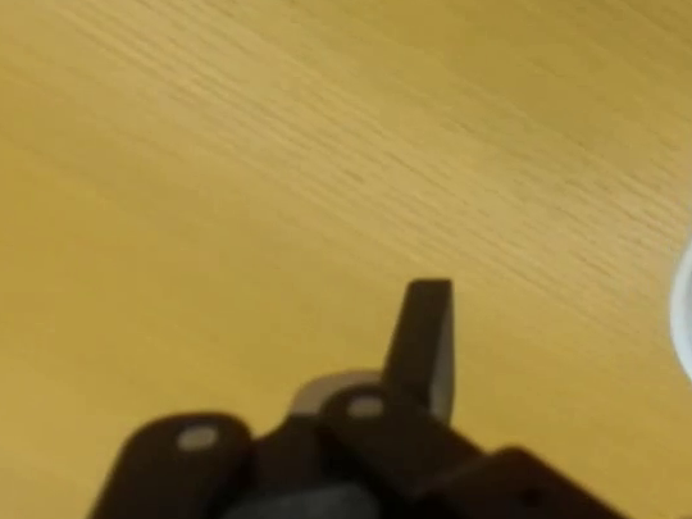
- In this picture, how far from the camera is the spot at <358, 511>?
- 11.7 cm
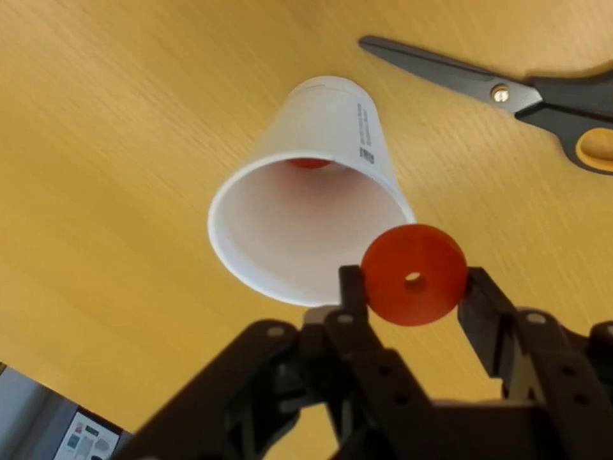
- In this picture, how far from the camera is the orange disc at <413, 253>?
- 15.2 cm
